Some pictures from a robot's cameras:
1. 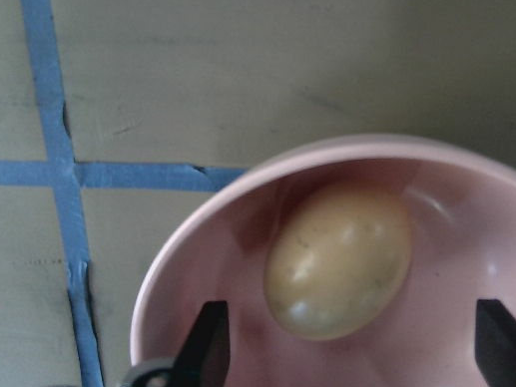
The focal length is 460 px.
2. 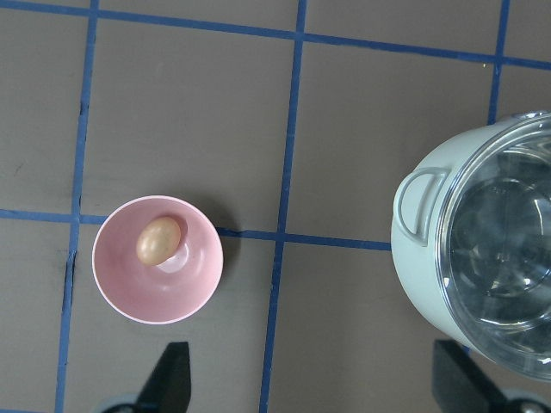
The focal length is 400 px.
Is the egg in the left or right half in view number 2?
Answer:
left
